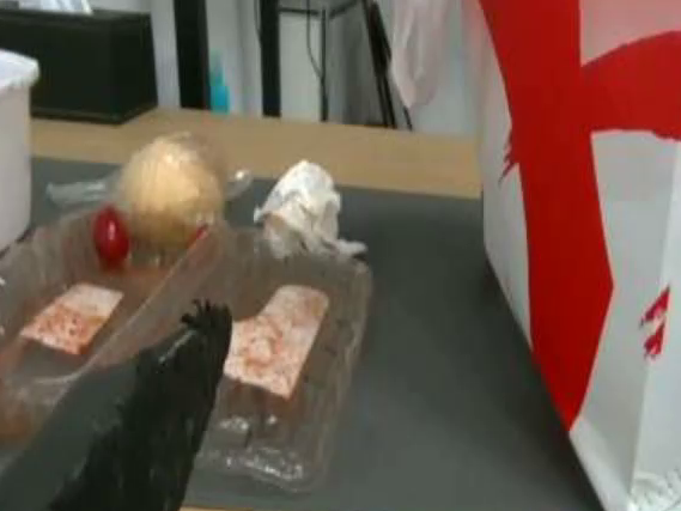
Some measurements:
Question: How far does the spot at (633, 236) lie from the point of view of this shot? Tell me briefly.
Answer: Roughly 8.6in from the viewpoint.

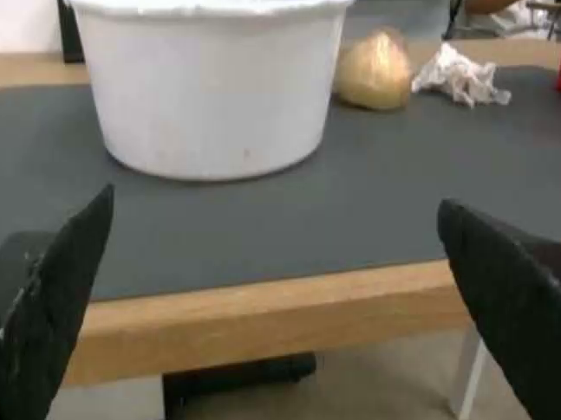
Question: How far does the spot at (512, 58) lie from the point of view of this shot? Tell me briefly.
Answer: Roughly 29.8in from the viewpoint.

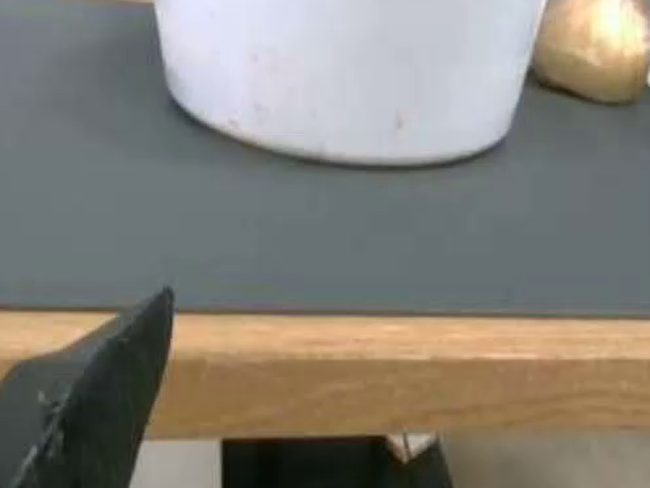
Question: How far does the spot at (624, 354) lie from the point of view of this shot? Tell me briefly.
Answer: Roughly 8.1in from the viewpoint.

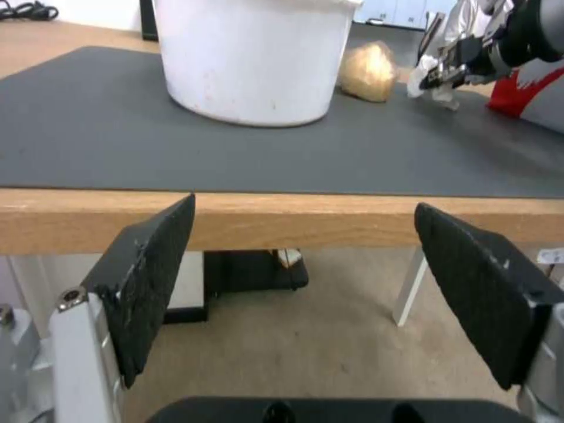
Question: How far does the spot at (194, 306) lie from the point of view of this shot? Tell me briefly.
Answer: Roughly 43.2in from the viewpoint.

